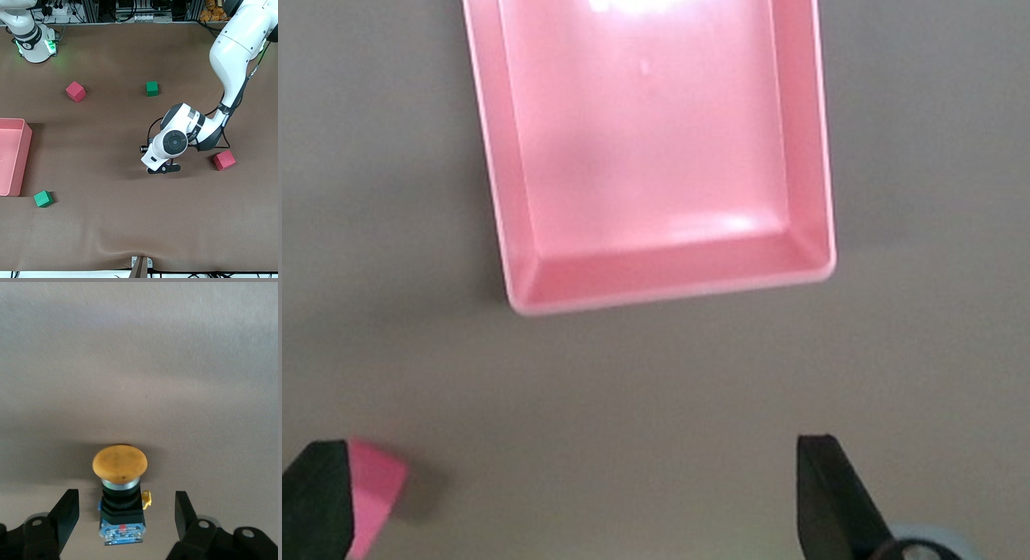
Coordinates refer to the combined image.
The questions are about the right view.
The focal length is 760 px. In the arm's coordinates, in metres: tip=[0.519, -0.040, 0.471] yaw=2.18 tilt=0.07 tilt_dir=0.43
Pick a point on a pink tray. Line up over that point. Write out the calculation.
Pink tray: at (816, 92)
Going straight down, the gripper lands at: (613, 141)
Offset right in the picture ≈ 0.146 m
Offset up in the picture ≈ 0.047 m
Picture right, in the arm's axes = (cos(yaw), sin(yaw)) = (cos(2.18), sin(2.18)) = (-0.572, 0.820)
Picture up, in the arm's axes = (-sin(yaw), cos(yaw)) = (-0.820, -0.572)
Move = offset right × picture right + offset up × picture up = 0.146 × (-0.572, 0.820) + 0.047 × (-0.820, -0.572) = (-0.122, 0.093) m
New position = tip + move = (0.519, -0.040) + (-0.122, 0.093) = (0.397, 0.053) m
Length of the move = √((-0.122)² + 0.093²) = 0.153 m
Lined up already (within 0.02 m)? 0.153 ≥ 0.02, so no
